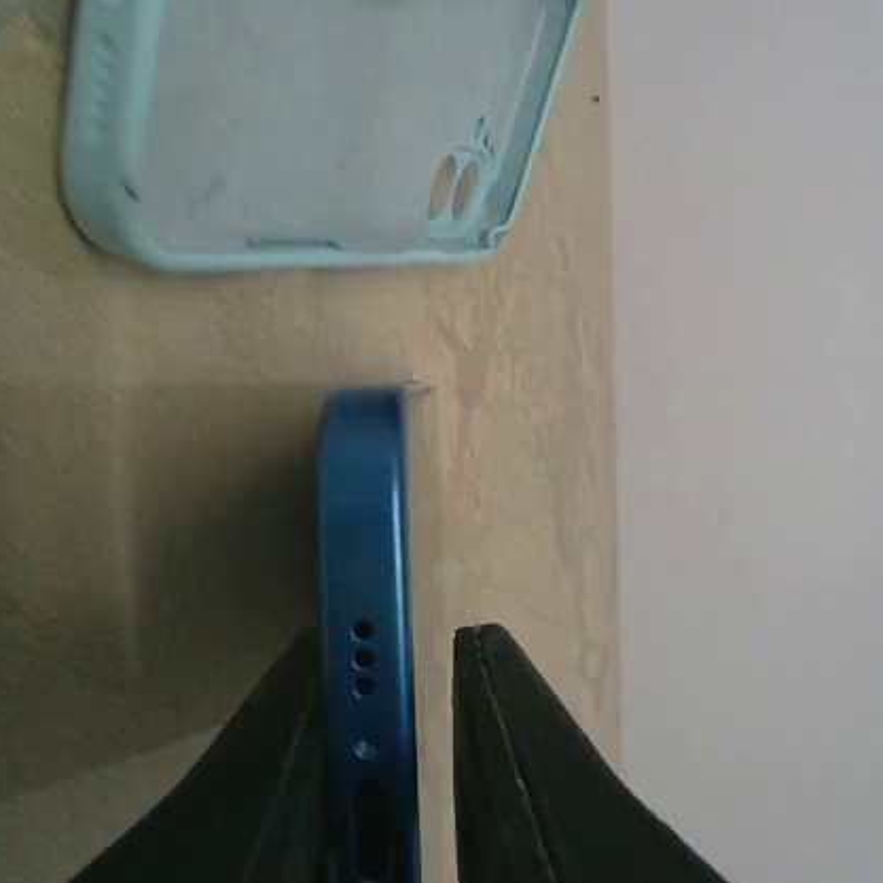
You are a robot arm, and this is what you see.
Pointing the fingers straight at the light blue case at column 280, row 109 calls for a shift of 20 mm left and 53 mm up.
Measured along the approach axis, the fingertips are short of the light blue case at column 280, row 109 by 66 mm.
